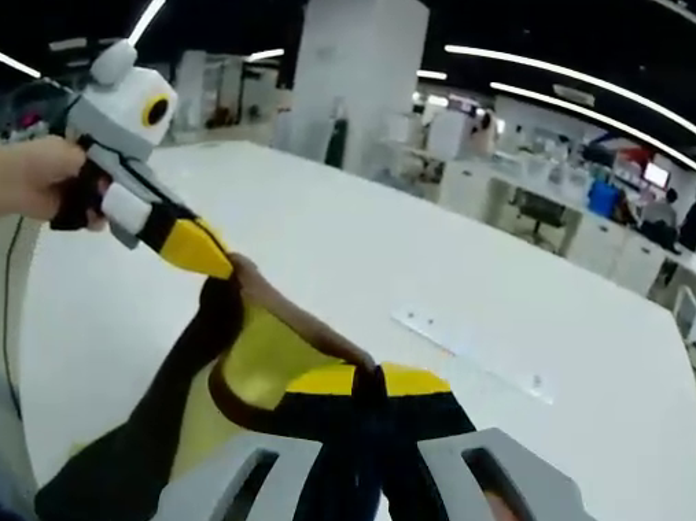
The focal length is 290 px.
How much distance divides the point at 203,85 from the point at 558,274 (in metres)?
6.04

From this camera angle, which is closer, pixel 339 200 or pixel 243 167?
pixel 339 200

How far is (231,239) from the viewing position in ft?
1.98

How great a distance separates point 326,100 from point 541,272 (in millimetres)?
2797

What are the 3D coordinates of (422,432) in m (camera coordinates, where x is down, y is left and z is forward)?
(0.045, -0.018, 0.065)

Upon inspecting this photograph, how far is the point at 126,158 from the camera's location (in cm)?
16.6

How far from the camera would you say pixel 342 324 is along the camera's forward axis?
42.8cm

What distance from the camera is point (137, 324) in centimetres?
34.4

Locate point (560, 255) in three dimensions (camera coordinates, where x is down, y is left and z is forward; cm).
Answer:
(-0.3, -185.4, 206.6)

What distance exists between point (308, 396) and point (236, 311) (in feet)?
0.32

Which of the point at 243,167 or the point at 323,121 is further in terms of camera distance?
the point at 323,121

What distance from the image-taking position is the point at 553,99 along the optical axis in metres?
4.02

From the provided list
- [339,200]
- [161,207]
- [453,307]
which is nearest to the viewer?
[161,207]

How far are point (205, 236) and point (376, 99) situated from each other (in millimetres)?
3030

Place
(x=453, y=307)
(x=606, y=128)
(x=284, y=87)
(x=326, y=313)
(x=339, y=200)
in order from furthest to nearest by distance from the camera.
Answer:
(x=606, y=128) → (x=284, y=87) → (x=339, y=200) → (x=453, y=307) → (x=326, y=313)

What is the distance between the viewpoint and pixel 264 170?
3.685ft

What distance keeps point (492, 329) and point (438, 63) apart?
19.792 ft

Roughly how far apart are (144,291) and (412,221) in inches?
27.39

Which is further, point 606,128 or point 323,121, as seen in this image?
point 606,128

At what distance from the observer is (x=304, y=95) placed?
287.0cm

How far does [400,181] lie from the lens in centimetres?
289.1

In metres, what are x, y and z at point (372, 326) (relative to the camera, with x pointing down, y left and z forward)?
(0.100, -0.036, 0.431)

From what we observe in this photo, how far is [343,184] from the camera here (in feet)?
3.52
